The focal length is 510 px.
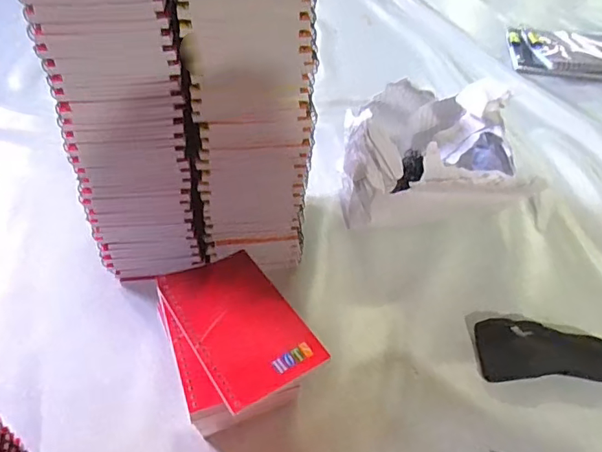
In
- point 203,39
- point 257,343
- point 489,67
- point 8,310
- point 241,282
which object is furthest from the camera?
point 489,67

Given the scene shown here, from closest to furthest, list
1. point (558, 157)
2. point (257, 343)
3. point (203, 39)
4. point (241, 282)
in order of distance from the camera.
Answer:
1. point (203, 39)
2. point (257, 343)
3. point (241, 282)
4. point (558, 157)

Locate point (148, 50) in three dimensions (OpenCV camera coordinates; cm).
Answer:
(-10.5, -12.1, 35.0)

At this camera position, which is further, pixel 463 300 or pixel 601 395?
pixel 463 300

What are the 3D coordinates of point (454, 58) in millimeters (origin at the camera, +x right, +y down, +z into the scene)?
(255, -278, 843)

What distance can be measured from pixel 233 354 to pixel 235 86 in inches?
7.67

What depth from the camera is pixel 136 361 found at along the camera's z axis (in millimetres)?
435

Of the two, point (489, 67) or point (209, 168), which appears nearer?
point (209, 168)

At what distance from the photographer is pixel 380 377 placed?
1.382 ft

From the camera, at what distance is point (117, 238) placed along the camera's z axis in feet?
1.52

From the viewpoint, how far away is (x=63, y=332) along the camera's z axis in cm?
45.4

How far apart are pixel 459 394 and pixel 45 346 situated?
35.4 centimetres

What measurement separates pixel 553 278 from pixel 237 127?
350mm

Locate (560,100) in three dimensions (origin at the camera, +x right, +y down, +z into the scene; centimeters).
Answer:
(38.8, -18.7, 75.9)

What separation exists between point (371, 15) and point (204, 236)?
655mm

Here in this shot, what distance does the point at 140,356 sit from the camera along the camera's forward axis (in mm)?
438

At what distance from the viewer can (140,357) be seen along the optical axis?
438mm

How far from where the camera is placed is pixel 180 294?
406 millimetres

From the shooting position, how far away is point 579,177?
2.089 feet

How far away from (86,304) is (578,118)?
0.69 m

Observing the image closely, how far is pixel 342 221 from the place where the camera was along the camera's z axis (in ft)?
1.87

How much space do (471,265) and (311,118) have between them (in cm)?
23.9

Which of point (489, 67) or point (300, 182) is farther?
point (489, 67)
